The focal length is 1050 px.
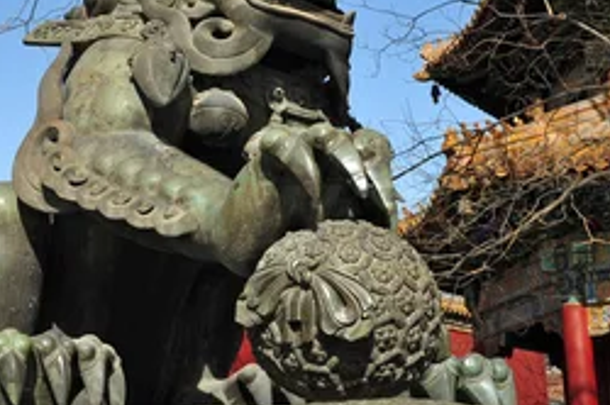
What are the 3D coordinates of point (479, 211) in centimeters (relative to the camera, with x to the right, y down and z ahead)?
(139, 6, 888)

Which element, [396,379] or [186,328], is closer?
[396,379]

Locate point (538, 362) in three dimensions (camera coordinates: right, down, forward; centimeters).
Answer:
(363, 252, 1752)

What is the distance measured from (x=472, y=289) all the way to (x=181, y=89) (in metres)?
11.7

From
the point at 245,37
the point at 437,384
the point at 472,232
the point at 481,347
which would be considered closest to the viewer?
the point at 437,384

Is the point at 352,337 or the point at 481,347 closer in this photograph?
the point at 352,337

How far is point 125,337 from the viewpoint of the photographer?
2445 millimetres

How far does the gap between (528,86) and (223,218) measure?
36.5ft

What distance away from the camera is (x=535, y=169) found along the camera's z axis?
30.2ft

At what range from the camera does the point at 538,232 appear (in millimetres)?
11274

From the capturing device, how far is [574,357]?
11.2m

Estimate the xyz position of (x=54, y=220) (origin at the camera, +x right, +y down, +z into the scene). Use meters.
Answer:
(-0.57, 0.04, 2.36)

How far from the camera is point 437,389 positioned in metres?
1.88

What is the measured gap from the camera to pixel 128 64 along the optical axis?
219 centimetres

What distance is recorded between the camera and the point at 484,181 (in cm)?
922

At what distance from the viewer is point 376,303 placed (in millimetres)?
1608

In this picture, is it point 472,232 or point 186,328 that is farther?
point 472,232

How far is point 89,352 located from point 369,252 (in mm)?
753

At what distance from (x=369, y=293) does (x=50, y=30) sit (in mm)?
1190

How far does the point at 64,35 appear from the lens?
7.80 feet

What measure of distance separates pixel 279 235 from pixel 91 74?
63 centimetres

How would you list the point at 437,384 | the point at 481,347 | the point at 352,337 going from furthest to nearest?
the point at 481,347, the point at 437,384, the point at 352,337

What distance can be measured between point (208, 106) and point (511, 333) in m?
11.2
